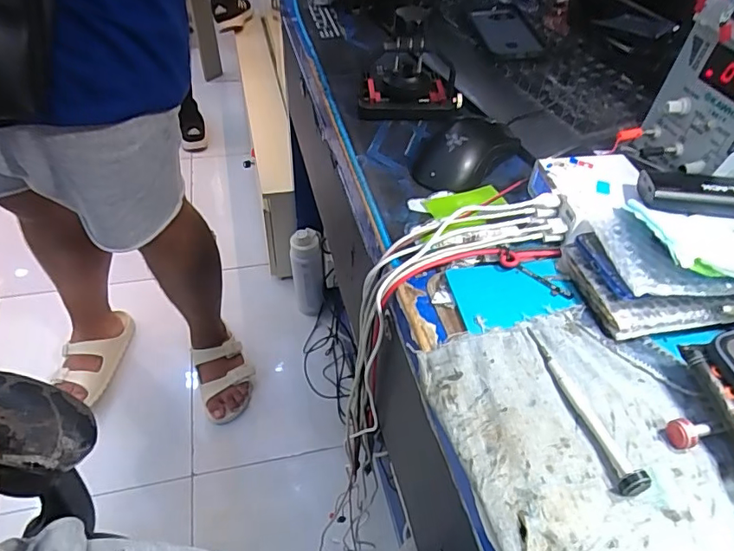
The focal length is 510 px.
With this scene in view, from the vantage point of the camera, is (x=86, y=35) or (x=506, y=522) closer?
(x=506, y=522)

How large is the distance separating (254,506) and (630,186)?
3.186ft

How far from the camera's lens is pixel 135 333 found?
1448 mm

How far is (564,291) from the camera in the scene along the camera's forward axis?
0.409 meters

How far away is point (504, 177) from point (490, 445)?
0.311 m

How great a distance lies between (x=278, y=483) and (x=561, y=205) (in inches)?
36.18

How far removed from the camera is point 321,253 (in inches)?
50.03

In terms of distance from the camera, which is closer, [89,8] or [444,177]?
[444,177]

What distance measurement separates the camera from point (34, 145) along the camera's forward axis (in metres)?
0.646

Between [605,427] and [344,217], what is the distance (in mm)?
886

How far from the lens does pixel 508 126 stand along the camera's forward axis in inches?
22.42

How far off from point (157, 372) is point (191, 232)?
699mm

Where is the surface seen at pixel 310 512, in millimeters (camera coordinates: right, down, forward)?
(-119, 499, 1082)

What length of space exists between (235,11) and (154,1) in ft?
6.755

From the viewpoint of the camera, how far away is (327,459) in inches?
44.94

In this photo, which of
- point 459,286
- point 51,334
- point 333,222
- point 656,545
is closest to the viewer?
point 656,545

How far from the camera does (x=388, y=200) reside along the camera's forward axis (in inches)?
19.68

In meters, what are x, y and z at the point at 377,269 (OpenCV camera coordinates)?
(0.009, -0.005, 0.447)

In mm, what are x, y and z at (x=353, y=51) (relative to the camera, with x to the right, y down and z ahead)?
(-21, -349, 802)

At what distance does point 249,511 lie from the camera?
1080 millimetres

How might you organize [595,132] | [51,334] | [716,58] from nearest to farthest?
[716,58]
[595,132]
[51,334]

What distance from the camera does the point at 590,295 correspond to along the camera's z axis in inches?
15.55

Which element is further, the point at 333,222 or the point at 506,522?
the point at 333,222
